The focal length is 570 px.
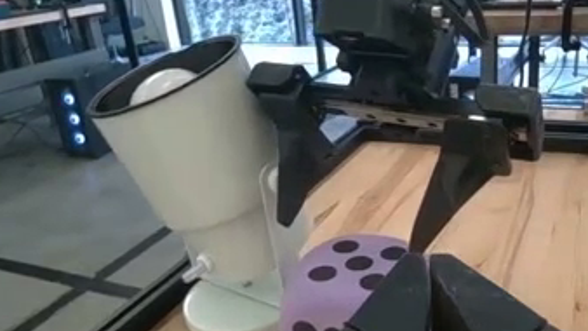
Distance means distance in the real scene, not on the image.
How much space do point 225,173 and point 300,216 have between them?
79 millimetres

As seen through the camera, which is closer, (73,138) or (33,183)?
(33,183)

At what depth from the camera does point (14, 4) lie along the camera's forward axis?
3700 millimetres

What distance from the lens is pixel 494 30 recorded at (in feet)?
6.155

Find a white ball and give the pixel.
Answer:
[164, 84]

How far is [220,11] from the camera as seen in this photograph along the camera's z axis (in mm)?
5446

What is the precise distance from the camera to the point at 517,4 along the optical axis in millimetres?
1937

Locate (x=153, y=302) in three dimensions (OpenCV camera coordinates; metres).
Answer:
(-0.106, 0.106, 0.454)

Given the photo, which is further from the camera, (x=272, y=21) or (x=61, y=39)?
(x=272, y=21)

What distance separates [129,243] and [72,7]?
6.344 ft

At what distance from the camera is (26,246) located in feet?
8.504

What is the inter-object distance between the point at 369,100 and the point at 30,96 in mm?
4123

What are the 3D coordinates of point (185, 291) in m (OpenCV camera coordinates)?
(-0.086, 0.103, 0.476)

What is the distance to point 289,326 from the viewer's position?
33.3 cm

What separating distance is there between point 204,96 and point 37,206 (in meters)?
2.941

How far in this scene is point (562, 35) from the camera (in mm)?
1699

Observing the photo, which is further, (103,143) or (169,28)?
(169,28)

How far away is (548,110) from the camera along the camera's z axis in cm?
78.4
